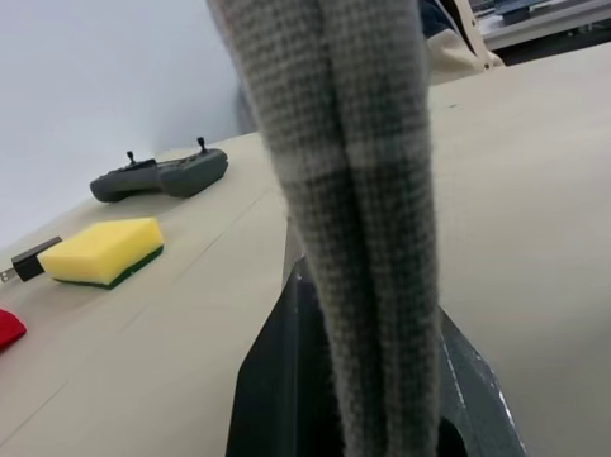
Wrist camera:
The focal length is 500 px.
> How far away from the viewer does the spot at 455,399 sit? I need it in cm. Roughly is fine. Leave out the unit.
6
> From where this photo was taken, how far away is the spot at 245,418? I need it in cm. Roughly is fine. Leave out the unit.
6
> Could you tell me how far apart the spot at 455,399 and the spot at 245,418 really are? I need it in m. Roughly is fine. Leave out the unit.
0.03
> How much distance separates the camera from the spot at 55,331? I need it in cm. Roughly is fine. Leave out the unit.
38
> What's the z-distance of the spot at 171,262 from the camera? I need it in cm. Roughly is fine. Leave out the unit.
42
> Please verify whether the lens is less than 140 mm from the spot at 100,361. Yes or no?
no
